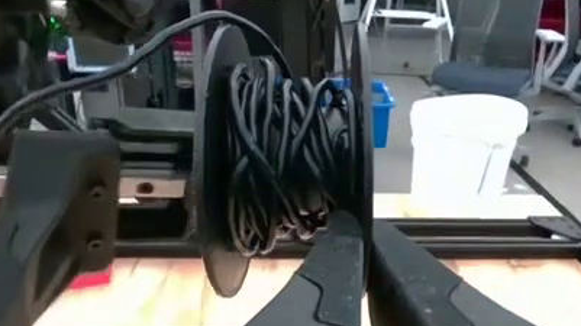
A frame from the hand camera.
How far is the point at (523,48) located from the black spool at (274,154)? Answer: The distance from the point at (523,48) to the black spool at (274,154) is 288.0 centimetres.
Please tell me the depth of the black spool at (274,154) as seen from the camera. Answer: The black spool at (274,154) sits 12.6 centimetres from the camera.
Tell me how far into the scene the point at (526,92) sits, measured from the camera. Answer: In camera coordinates, the point at (526,92) has a depth of 246.9 centimetres.
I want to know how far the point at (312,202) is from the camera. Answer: The distance between the lens and the point at (312,202) is 12.3 centimetres.
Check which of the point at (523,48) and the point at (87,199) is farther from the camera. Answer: Given the point at (523,48) and the point at (87,199), the farther one from the lens is the point at (523,48).
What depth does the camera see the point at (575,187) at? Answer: The camera's distance to the point at (575,187) comes out to 245.6 centimetres.
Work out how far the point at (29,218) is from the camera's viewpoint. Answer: The camera sees the point at (29,218) at a depth of 13.4 centimetres.
